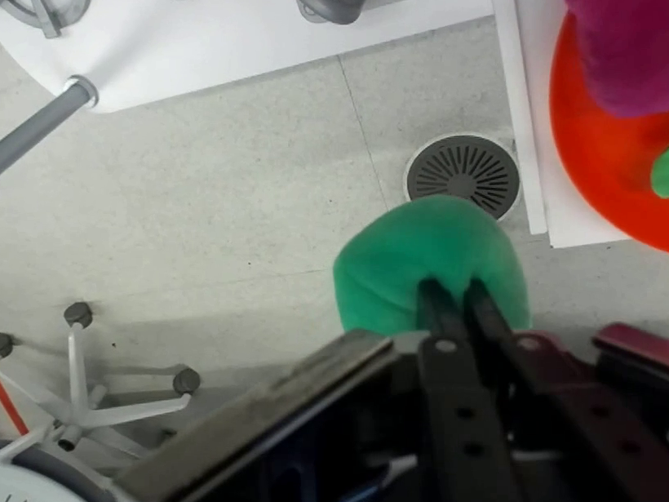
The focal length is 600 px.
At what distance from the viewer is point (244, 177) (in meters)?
1.32

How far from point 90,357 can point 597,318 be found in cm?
139.9

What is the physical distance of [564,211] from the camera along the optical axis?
0.29 metres

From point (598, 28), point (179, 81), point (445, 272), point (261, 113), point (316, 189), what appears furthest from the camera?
point (316, 189)

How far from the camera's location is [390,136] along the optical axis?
1.19 meters

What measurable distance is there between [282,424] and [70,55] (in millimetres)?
734

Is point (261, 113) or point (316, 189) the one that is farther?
point (316, 189)

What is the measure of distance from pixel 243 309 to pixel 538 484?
1499mm

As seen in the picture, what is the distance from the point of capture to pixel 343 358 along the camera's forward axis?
0.12 metres

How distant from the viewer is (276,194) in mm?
1330

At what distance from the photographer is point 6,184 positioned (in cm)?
145.0

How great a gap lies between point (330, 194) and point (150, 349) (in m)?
0.77

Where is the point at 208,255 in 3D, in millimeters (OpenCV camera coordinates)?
(-306, 10, 1465)

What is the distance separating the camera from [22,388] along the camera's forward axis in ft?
5.80

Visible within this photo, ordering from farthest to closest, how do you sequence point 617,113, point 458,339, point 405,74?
point 405,74
point 617,113
point 458,339

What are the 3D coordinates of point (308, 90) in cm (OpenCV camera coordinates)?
(-4.9, -31.2, 116.6)

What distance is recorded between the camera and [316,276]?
4.769 feet

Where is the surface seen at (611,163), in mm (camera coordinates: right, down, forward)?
(123, -39, 263)

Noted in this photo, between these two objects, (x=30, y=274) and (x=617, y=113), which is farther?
(x=30, y=274)

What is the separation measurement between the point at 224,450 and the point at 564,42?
201 millimetres

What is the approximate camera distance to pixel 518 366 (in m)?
0.12

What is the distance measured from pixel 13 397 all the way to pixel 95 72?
157.3 cm

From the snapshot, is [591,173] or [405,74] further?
[405,74]
